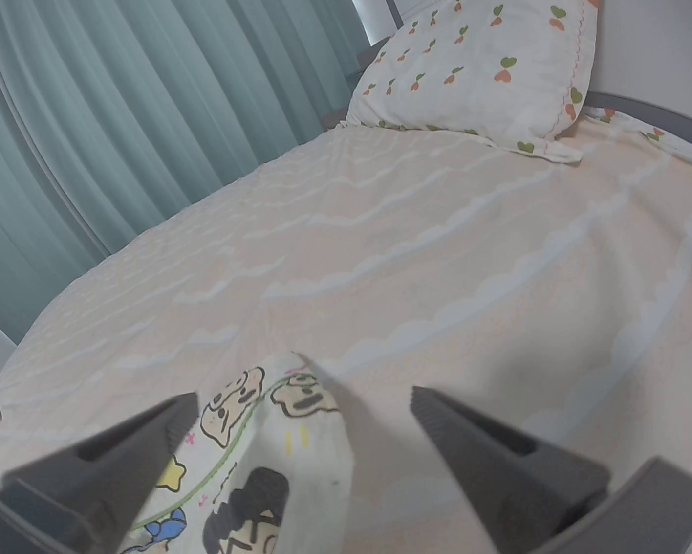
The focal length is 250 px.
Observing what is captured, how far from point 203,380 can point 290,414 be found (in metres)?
0.09

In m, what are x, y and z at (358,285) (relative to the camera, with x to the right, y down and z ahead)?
(0.010, 0.006, 0.184)

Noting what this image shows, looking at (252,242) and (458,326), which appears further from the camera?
(252,242)

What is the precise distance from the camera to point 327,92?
1051mm

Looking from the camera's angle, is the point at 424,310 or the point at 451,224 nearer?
the point at 424,310

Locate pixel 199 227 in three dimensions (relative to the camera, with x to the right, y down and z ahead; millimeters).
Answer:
(-318, -110, 489)

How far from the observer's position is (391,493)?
8.5 cm

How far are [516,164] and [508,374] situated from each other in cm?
24.5

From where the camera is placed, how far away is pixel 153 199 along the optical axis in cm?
97.2

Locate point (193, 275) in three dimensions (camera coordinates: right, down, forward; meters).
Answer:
(-0.203, -0.001, 0.299)

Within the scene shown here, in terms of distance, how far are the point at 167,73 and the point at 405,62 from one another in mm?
991

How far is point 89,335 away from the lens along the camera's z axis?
292 mm

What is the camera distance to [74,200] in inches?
31.17

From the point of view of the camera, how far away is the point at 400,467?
9.3 cm

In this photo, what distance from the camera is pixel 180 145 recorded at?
2.951 feet

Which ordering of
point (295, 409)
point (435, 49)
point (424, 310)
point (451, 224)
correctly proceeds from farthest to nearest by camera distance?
point (435, 49)
point (451, 224)
point (424, 310)
point (295, 409)

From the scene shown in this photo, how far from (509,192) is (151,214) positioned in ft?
4.54

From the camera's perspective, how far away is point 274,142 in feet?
3.47

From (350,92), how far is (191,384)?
1.36 metres

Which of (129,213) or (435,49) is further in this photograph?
(129,213)

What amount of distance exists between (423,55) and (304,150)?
0.40 metres

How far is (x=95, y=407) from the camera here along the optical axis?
6.11 inches

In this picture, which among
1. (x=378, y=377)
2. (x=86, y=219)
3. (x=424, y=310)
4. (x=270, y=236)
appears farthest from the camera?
(x=86, y=219)
